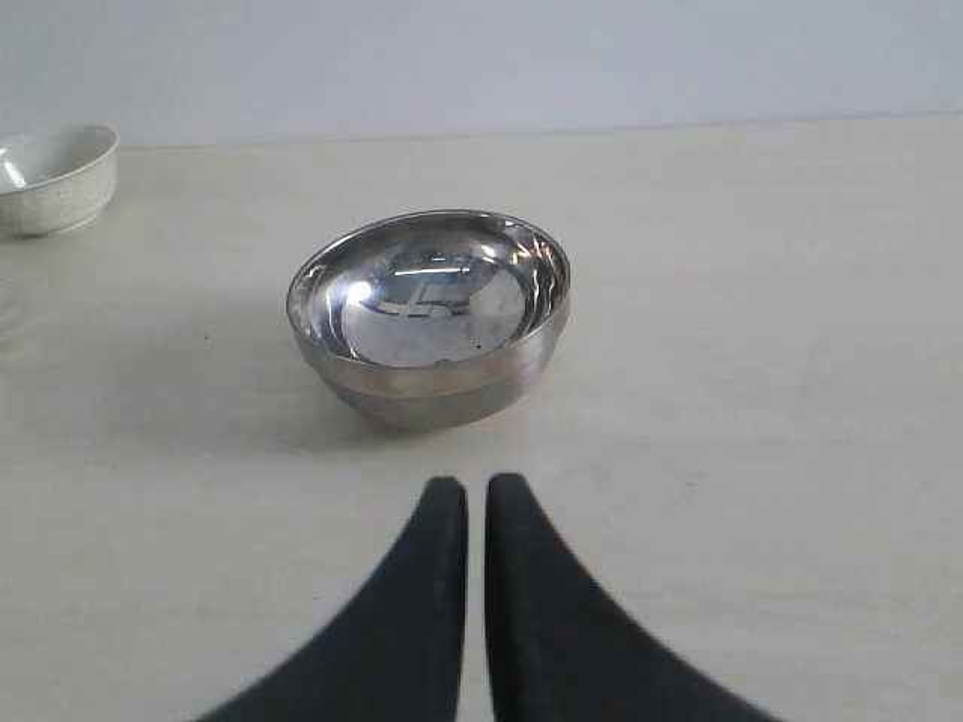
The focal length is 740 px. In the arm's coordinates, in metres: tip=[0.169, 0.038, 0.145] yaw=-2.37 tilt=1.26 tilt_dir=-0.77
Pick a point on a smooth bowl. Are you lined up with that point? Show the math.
Smooth bowl: at (429, 315)
Spot straight below the gripper: below the picture
Gap right in the picture ≈ -0.036 m
Gap up in the picture ≈ 0.243 m
Picture right, in the arm's axes = (cos(yaw), sin(yaw)) = (cos(-2.37), sin(-2.37)) = (-0.717, -0.697)
Picture up, in the arm's axes = (-sin(yaw), cos(yaw)) = (0.697, -0.717)
Move = gap right × picture right + gap up × picture up = -0.036 × (-0.717, -0.697) + 0.243 × (0.697, -0.717) = (0.195, -0.149) m
Target = tip + move = (0.169, 0.038) + (0.195, -0.149) = (0.364, -0.111) m
Length of the move = √(0.195² + (-0.149)²) = 0.245 m
Lined up (within 0.02 m)? 0.245 ≥ 0.02, so no
